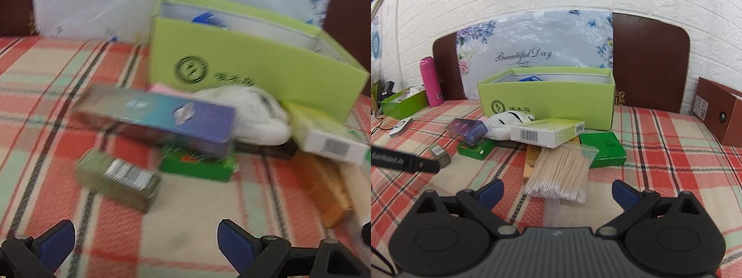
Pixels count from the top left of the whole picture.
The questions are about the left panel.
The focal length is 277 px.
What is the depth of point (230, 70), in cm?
28.5
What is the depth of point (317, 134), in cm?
19.8
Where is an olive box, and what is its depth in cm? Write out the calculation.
Pixel: (118, 176)
Endpoints: (76, 163), (155, 195)
Span in pixels = √((155 - 76)² + (195 - 163)²) = 85 px
Physical span ≈ 6.3 cm
Depth = focal length · physical span / span in pixels = 277 · 6.3 / 85 = 20.5 cm
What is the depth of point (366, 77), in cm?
25.3
